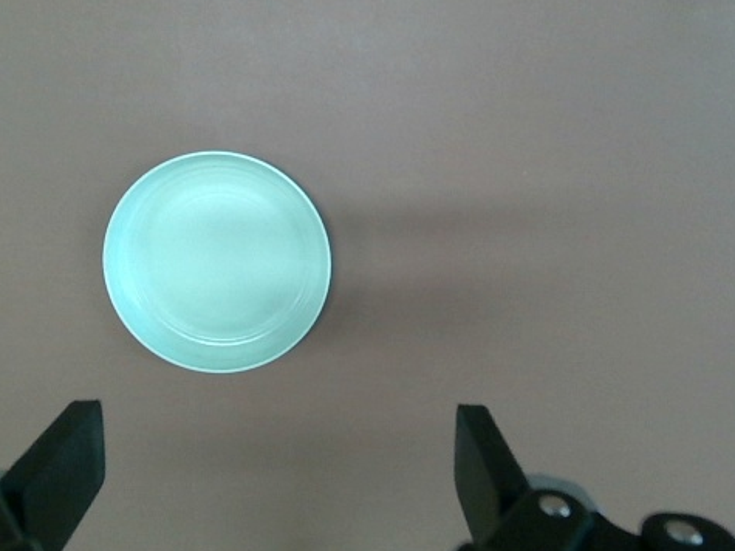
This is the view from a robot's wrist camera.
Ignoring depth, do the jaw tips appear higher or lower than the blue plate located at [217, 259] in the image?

The jaw tips are lower in the image.

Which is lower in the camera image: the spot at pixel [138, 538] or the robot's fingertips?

The spot at pixel [138, 538] is lower in the camera image.

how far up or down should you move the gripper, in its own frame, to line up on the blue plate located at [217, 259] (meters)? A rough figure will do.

Move 0.04 m down.

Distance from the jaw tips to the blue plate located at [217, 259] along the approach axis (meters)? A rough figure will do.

0.38 m along the approach axis.

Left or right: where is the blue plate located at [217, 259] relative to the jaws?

Pretty sure it's left.

